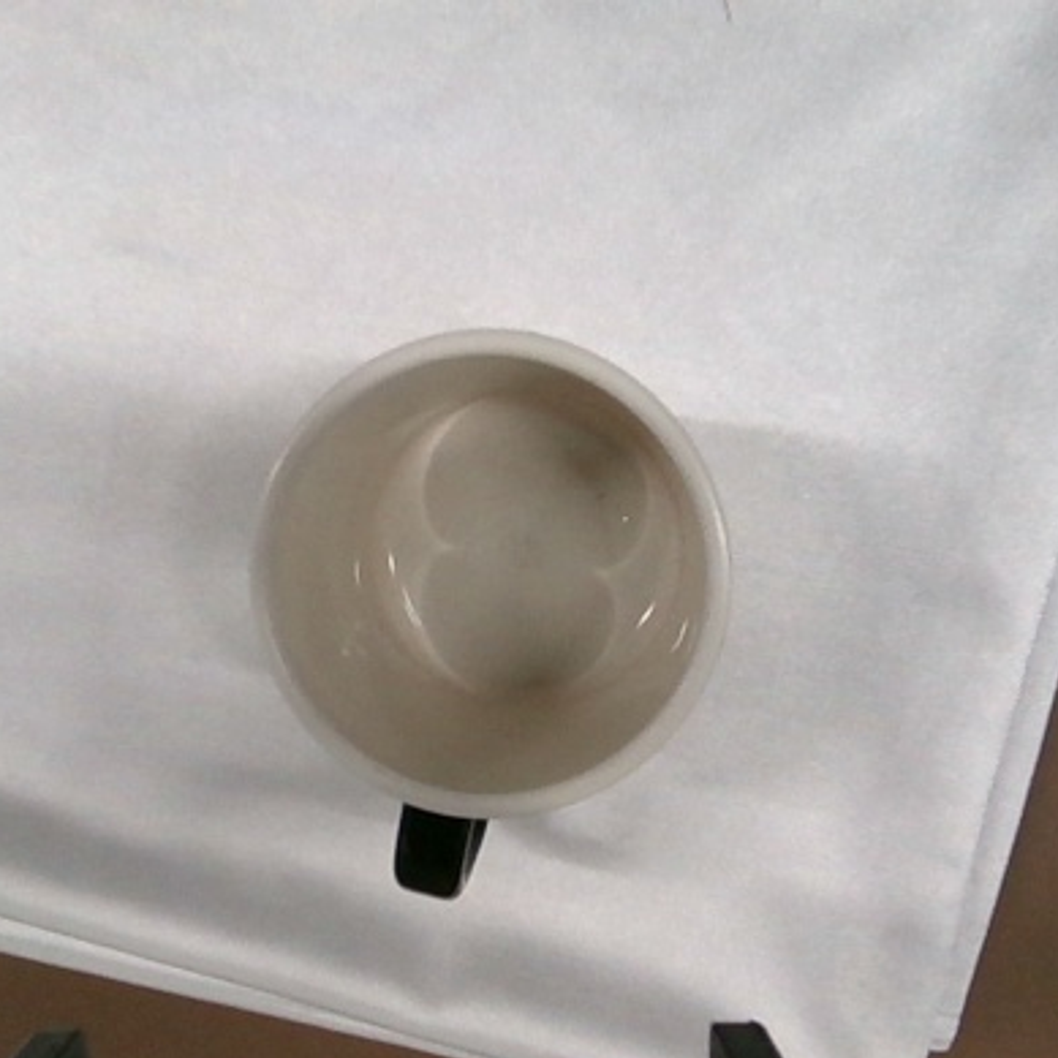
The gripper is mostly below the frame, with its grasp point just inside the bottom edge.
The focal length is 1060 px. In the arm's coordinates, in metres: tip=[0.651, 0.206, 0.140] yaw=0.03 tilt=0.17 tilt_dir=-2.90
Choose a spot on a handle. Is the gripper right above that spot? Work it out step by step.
Handle: pixel (441, 849)
Where the gripper would land: (485, 851)
Error right in the image ≈ -0.010 m
Error up in the image ≈ 0.001 m
Image right, in the arm's axes = (cos(yaw), sin(yaw)) = (cos(0.03), sin(0.03)) = (1.000, 0.030)
Image up, in the arm's axes = (-sin(yaw), cos(yaw)) = (-0.030, 1.000)
Move = error right × image right + error up × image up = -0.010 × (1.000, 0.030) + 0.001 × (-0.030, 1.000) = (-0.010, 0.001) m
New position = tip + move = (0.651, 0.206) + (-0.010, 0.001) = (0.641, 0.207) m
Length of the move = √((-0.010)² + 0.001²) = 0.010 m
Lined up (within 0.02 m)? 0.010 < 0.02, so yes
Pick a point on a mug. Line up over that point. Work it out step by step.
Mug: pixel (493, 572)
Where the gripper would land: (485, 851)
Error right in the image ≈ -0.005 m
Error up in the image ≈ 0.062 m
Image right, in the arm's axes = (cos(yaw), sin(yaw)) = (cos(0.03), sin(0.03)) = (1.000, 0.030)
Image up, in the arm's axes = (-sin(yaw), cos(yaw)) = (-0.030, 1.000)
Move = error right × image right + error up × image up = -0.005 × (1.000, 0.030) + 0.062 × (-0.030, 1.000) = (-0.007, 0.062) m
New position = tip + move = (0.651, 0.206) + (-0.007, 0.062) = (0.644, 0.268) m
Length of the move = √((-0.007)² + 0.062²) = 0.062 m
Lined up already (within 0.02 m)? 0.062 ≥ 0.02, so no
